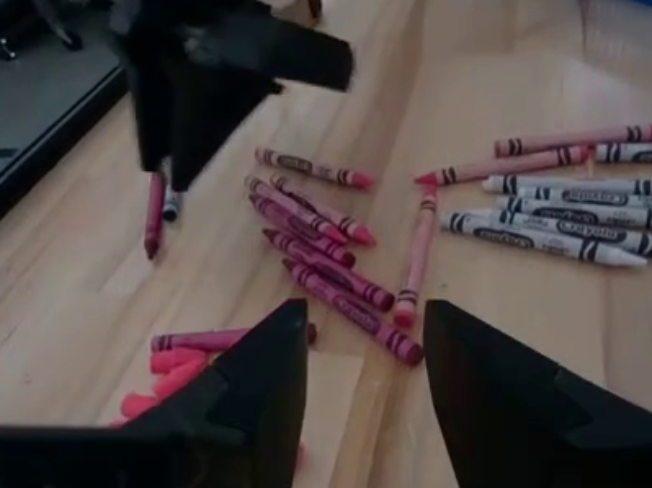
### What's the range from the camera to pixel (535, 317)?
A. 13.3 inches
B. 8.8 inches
B

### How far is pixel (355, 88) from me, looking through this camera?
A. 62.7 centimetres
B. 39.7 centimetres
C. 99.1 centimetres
B

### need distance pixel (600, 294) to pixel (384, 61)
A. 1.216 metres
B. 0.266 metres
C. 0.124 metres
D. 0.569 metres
B

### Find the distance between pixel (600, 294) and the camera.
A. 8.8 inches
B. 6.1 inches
A

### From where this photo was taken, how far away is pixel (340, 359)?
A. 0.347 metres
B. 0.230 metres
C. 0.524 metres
B

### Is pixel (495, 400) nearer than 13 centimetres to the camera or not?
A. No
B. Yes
B

